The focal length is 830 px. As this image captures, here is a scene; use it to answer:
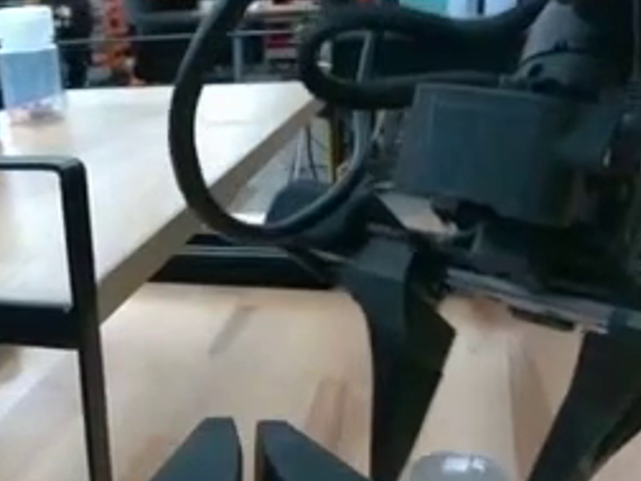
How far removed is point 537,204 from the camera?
0.235m

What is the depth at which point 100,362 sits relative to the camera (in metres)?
0.195

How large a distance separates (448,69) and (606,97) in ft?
0.184

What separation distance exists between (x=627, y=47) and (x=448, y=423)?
0.221m

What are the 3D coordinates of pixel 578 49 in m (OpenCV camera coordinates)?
(0.074, -0.055, 0.265)

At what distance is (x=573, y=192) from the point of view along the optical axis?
0.236m

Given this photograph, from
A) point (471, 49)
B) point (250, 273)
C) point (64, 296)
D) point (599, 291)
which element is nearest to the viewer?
point (64, 296)

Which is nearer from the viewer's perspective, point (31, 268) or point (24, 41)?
point (31, 268)

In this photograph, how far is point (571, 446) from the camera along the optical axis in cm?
26.1

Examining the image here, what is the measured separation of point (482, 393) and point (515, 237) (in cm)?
20.4

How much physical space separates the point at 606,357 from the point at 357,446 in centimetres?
17.3

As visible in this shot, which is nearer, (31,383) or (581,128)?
(581,128)

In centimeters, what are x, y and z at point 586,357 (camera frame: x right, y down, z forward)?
(7.7, 3.5, 25.9)

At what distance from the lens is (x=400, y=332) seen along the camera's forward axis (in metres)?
0.289

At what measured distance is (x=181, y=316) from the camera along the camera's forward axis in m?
0.553

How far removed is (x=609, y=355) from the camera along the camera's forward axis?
0.255m

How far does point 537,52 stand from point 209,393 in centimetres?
26.2

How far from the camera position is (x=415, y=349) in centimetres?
29.8

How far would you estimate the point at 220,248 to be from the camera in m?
0.641

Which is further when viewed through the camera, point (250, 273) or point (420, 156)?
point (250, 273)

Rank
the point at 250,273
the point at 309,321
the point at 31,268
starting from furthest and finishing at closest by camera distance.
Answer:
the point at 250,273
the point at 309,321
the point at 31,268

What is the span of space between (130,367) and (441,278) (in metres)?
0.244

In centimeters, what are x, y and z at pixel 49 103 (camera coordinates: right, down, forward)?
(-15.9, -8.1, 47.2)
